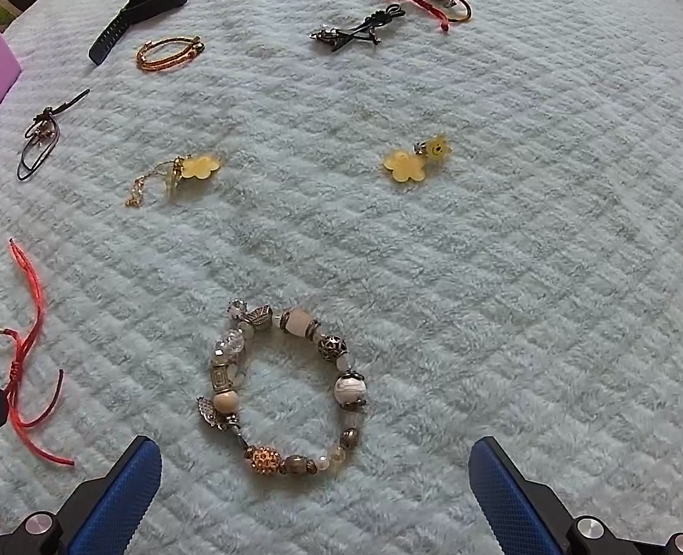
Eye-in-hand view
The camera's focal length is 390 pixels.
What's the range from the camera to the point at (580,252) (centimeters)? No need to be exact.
The depth is 16 cm.

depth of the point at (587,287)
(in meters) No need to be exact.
0.15 m from the camera.

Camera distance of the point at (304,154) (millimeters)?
Approximately 193 mm.

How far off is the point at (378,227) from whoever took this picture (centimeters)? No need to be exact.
That's 17 cm.

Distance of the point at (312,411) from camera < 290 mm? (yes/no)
yes

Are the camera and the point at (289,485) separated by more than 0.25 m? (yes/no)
no

